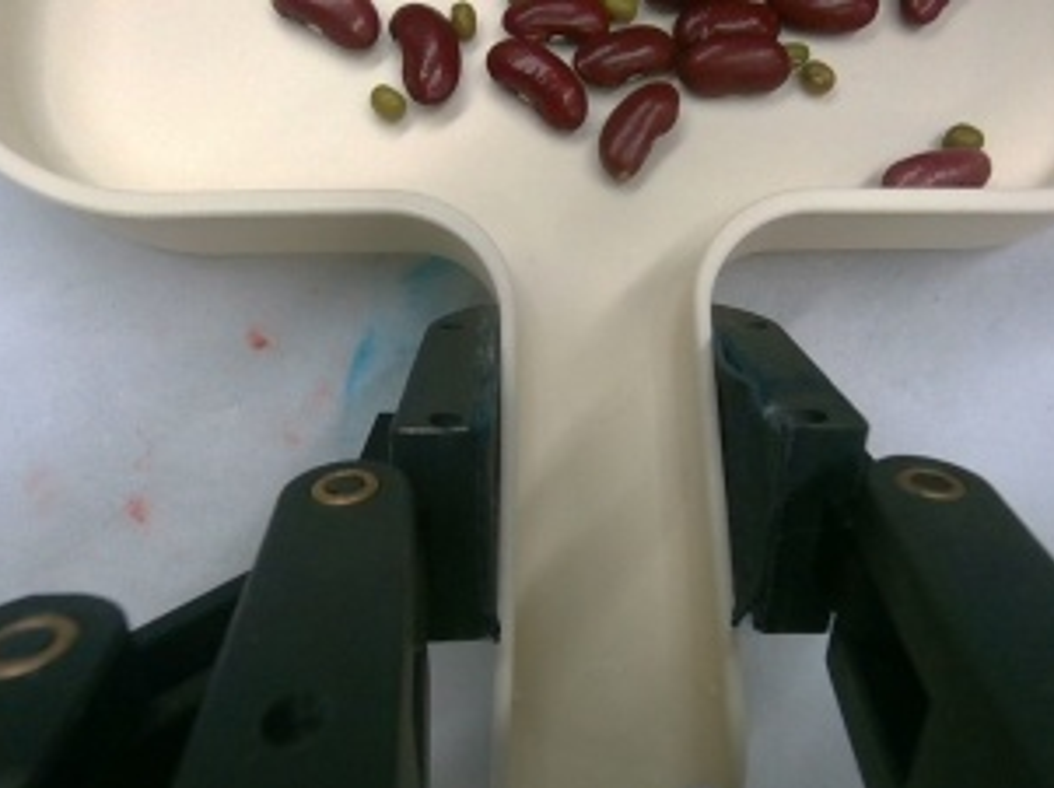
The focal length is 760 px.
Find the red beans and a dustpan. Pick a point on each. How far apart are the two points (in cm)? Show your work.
Red beans: pixel (639, 131), depth ≈ 10.4 cm
Dustpan: pixel (169, 120), depth ≈ 10.7 cm
Difference in the image plane ≈ 6.6 cm
Depth difference = 10.7 - 10.4 = 0.3 cm
Distance = √(difference in the image plane² + depth difference²) = √(6.6² + 0.3²) = 6.6 cm
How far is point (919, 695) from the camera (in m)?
0.06
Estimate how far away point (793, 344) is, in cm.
8.6
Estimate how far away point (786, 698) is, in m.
0.10
